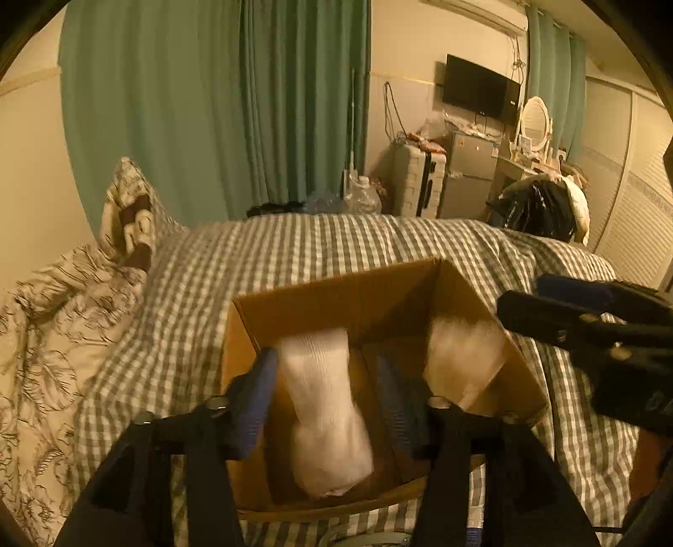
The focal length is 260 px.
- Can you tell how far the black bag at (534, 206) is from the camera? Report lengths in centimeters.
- Roughly 94.7 cm.
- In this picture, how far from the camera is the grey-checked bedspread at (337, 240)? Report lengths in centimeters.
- Roughly 43.9 cm.
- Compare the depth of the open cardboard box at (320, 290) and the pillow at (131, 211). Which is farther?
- The pillow.
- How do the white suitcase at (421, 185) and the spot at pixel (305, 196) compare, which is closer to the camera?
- The white suitcase at (421, 185).
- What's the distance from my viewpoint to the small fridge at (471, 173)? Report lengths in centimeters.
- Roughly 148.9 cm.
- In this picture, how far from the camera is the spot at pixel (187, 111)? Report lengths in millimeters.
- Roughly 812 mm.
